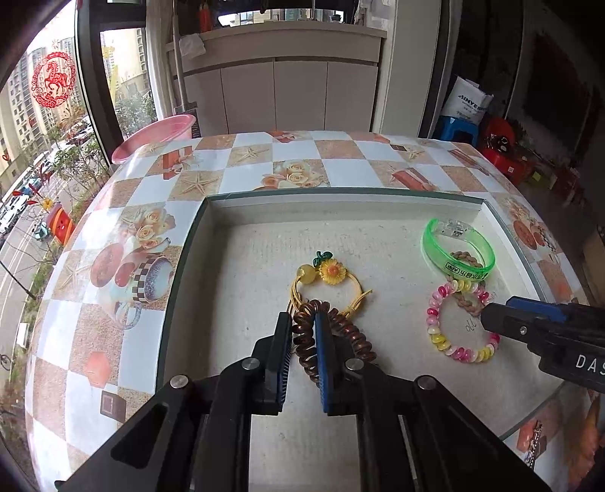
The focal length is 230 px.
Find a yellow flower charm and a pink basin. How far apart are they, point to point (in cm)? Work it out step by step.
Yellow flower charm: pixel (332, 272), depth ≈ 16.4 cm
Pink basin: pixel (171, 128), depth ≈ 81.0 cm
Offset across the image ≈ 86.8 cm
Depth offset = 81.0 - 16.4 = 64.6 cm
Distance = √(offset across the image² + depth offset²) = √(86.8² + 64.6²) = 108.2 cm
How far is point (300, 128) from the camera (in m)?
1.255
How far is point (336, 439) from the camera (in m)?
0.104
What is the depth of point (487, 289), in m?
0.164
